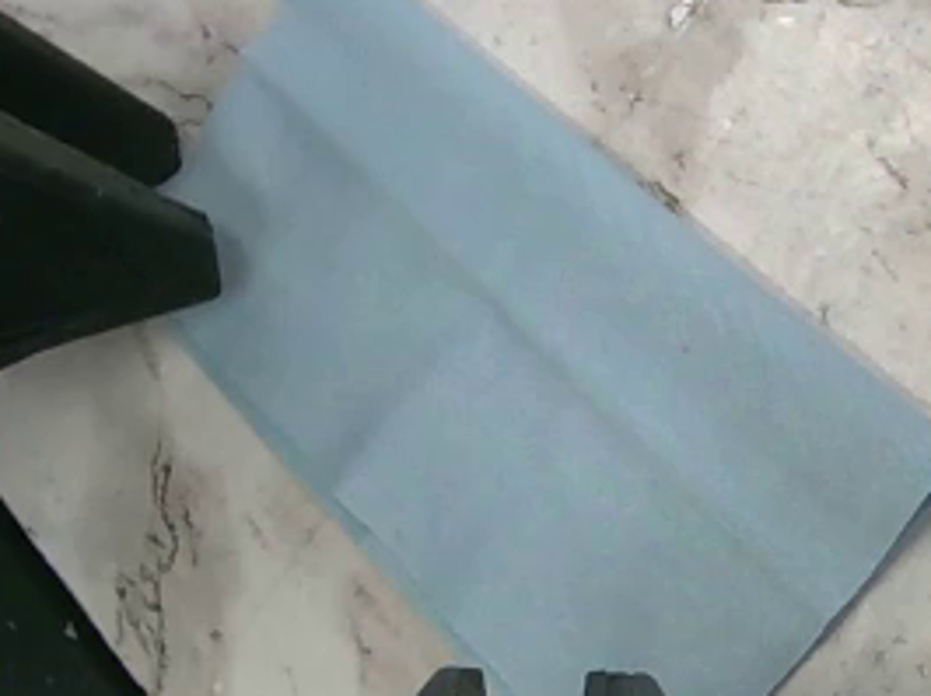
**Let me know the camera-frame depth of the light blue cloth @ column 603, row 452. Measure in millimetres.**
Roughly 195 millimetres

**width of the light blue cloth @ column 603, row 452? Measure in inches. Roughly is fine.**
Roughly 3 inches

